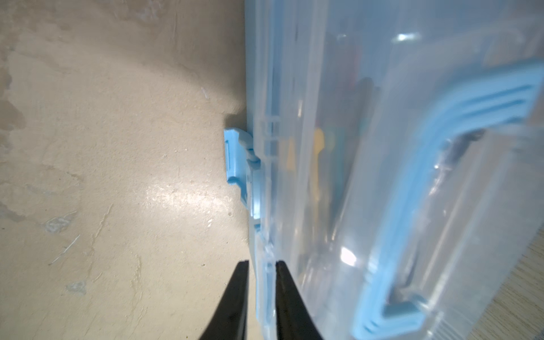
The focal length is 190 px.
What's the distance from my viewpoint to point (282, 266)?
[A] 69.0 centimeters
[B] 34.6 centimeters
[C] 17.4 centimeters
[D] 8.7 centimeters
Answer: D
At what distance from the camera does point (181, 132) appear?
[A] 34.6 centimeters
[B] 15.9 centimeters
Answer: B
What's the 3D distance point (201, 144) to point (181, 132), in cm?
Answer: 1.8 centimeters
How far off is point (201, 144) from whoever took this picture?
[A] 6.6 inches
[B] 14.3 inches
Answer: A
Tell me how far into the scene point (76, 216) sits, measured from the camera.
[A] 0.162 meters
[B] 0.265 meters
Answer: A
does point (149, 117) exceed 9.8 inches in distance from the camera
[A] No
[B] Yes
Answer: A
